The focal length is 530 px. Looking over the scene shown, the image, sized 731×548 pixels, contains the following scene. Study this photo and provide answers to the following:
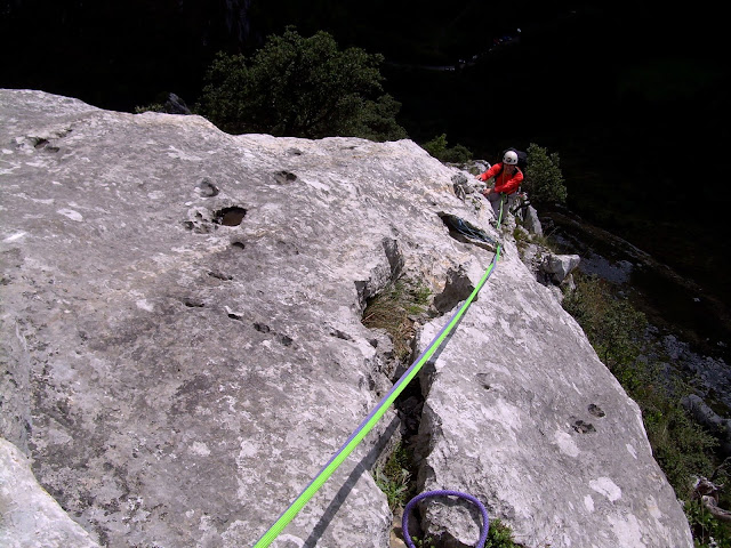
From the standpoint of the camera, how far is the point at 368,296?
16.0 feet

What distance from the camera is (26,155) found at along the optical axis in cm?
461

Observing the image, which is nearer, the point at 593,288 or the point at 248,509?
the point at 248,509

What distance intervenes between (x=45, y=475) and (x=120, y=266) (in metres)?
1.63

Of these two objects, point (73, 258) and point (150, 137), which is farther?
point (150, 137)

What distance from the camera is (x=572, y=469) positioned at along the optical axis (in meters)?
4.23

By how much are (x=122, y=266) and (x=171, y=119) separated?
8.41 feet

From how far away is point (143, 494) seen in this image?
9.09 ft

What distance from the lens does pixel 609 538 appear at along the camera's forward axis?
3930 millimetres

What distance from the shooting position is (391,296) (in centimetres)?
538

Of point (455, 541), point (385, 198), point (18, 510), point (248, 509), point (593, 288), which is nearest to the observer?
point (18, 510)

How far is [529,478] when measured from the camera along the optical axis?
3.85 m

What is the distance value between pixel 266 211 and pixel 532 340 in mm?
2868

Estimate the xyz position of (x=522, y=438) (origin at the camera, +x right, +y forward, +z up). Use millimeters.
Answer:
(1233, 4129, -1295)

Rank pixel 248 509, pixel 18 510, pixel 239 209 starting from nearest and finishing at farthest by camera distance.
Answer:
pixel 18 510 → pixel 248 509 → pixel 239 209

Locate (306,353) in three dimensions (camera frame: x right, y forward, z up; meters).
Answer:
(-0.43, 3.80, -0.57)

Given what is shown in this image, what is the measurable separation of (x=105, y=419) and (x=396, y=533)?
1986mm

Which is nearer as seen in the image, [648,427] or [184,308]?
[184,308]

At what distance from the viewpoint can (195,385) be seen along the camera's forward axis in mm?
3299

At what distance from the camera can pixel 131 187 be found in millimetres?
4664

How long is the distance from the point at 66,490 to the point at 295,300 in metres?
2.00

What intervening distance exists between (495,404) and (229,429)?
7.07 feet

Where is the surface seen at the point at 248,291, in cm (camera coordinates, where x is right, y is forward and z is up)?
(-91, 408, -14)
